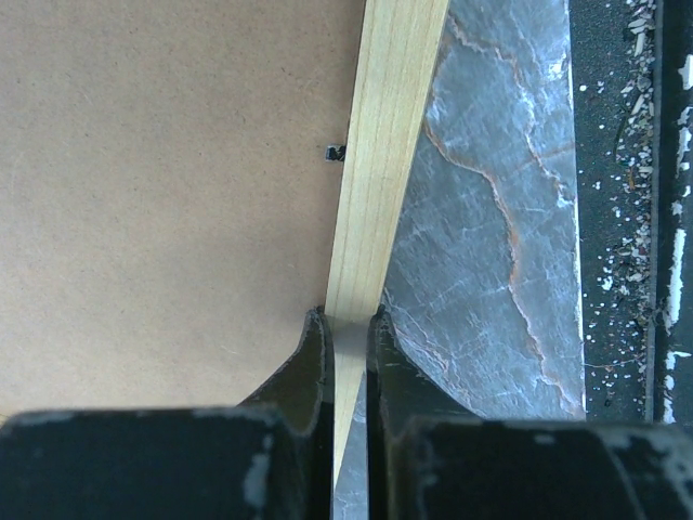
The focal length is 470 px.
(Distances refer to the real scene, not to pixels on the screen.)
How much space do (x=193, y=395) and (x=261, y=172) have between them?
0.388ft

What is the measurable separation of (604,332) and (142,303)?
0.163m

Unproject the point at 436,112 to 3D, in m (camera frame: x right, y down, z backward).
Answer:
(0.022, -0.036, -0.112)

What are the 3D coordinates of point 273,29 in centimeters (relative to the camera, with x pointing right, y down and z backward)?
(-1.7, -5.4, -11.1)

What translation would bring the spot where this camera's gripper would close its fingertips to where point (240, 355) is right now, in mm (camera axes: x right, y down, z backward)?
(-43, 18, -33)

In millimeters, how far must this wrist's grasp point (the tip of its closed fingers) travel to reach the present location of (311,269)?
21

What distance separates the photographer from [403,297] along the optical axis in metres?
0.149

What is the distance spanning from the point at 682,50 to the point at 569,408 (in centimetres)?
11.8

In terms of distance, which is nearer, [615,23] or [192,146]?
[615,23]

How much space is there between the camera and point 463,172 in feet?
0.394

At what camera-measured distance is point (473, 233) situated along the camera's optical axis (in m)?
0.130

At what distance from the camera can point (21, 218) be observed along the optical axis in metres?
0.170

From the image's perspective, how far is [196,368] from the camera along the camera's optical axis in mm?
195

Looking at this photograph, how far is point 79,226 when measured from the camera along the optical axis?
0.165m

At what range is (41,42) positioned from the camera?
0.128 m

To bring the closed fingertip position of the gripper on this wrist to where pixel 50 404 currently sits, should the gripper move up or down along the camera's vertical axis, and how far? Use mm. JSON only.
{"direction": "down", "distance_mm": 55}

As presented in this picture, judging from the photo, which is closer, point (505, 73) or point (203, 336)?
point (505, 73)

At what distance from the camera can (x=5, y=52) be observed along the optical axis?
132mm

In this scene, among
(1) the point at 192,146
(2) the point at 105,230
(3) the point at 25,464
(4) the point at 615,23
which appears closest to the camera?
(3) the point at 25,464

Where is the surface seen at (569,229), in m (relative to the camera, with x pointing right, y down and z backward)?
(0.059, -0.008, -0.123)

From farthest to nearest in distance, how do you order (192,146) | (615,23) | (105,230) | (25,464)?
1. (105,230)
2. (192,146)
3. (615,23)
4. (25,464)

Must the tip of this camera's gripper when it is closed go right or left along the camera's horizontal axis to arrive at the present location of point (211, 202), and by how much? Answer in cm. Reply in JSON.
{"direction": "left", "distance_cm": 4.4}

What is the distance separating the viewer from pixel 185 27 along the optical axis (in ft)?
0.380

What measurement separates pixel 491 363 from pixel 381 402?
0.299 ft

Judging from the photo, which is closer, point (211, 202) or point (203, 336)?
point (211, 202)

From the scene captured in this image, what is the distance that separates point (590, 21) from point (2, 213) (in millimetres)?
193

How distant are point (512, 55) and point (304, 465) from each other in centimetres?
9.5
